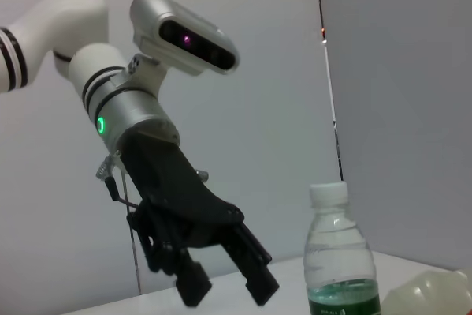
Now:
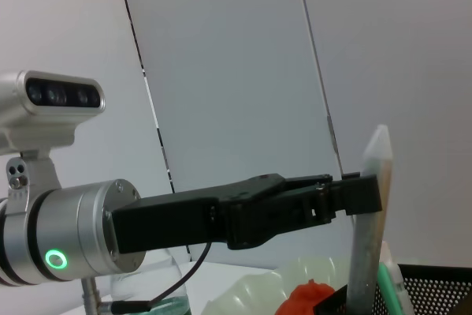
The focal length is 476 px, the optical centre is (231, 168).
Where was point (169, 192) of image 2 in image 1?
[337, 174]
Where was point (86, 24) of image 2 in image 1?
[276, 4]
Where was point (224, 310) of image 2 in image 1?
[404, 301]
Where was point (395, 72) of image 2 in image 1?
out of view
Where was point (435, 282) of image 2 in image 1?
out of view
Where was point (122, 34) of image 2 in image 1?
[309, 15]
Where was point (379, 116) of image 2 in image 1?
out of view
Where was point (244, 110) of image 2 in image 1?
[436, 98]
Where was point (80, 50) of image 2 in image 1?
[269, 30]
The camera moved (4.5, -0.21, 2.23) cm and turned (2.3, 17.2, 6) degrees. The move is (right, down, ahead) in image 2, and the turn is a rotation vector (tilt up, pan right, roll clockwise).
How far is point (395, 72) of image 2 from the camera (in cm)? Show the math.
In image 1: out of view, so can't triangulate
Depth ≈ 51.9 cm
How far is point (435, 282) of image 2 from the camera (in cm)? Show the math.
In image 1: out of view, so can't triangulate
Depth ≈ 30.5 cm
